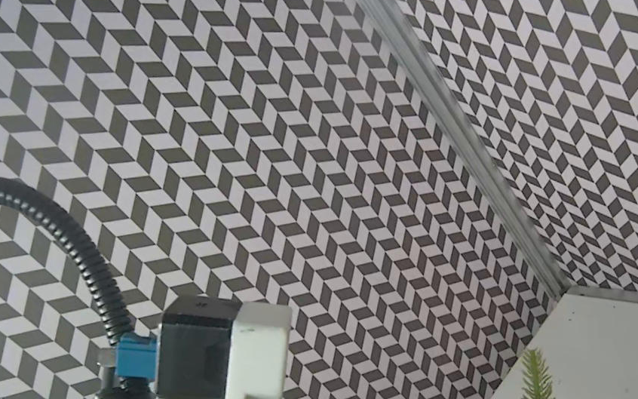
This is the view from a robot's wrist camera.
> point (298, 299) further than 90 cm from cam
No
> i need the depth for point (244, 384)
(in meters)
Point (244, 384) sits about 0.186 m away.
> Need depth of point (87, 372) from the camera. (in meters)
Looks like 0.609 m.
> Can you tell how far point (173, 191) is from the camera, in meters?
Maybe 0.651 m.
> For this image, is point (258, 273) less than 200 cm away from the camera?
Yes
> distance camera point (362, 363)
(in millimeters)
742 mm, roughly.
